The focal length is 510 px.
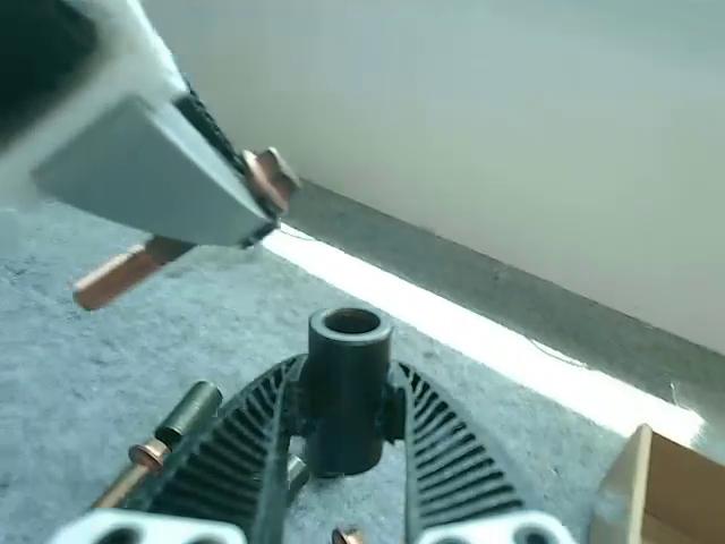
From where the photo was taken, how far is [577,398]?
342 mm

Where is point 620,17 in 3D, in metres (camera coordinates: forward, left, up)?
(0.374, -0.179, 0.186)

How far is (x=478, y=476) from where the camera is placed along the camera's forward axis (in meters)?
0.087

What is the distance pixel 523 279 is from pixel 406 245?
0.113 meters

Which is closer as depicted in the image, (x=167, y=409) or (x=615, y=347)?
(x=167, y=409)

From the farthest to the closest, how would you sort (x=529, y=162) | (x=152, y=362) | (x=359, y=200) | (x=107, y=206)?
(x=359, y=200)
(x=529, y=162)
(x=152, y=362)
(x=107, y=206)

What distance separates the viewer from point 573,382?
14.02 inches

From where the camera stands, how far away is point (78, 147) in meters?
0.083

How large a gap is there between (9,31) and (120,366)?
0.247m

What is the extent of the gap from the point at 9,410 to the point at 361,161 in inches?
14.46

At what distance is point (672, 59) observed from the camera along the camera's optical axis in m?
0.368

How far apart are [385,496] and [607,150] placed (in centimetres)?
31.9

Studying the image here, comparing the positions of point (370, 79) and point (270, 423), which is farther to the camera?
point (370, 79)

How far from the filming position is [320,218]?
48.9 centimetres

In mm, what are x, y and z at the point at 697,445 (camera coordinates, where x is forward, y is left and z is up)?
(326, -205, -110)

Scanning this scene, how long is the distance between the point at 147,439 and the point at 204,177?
7.83 inches

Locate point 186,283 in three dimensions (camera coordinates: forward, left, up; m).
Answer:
(0.360, 0.133, -0.008)

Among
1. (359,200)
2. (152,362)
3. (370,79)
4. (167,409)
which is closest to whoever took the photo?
(167,409)

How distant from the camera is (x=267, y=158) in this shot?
145mm

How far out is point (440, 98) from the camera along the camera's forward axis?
46.0 cm

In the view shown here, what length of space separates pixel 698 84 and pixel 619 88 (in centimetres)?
5.2

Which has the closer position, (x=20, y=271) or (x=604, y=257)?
(x=20, y=271)

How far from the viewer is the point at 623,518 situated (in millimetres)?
209
